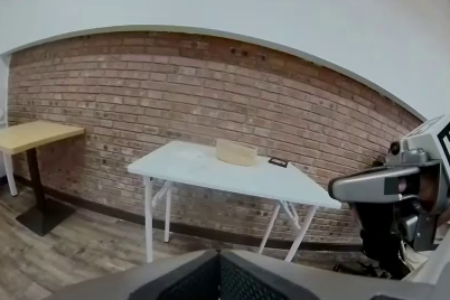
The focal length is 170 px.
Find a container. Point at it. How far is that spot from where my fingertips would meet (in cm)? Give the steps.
Where the fingertips would meet: at (232, 246), depth ≈ 11.0 cm
Container: at (236, 152), depth ≈ 79.5 cm
Ahead = object depth − fingertip depth = 79.5 − 11.0 = 68.5 cm
Right of the fingertips ≈ 6.7 cm
Down from the fingertips ≈ -12.8 cm
Distance = √(ahead² + right² + down²) = √(68.5² + 6.7² + (-12.8)²) = 70.0 cm
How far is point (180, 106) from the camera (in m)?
1.048
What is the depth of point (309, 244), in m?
1.378
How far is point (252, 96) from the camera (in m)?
1.024
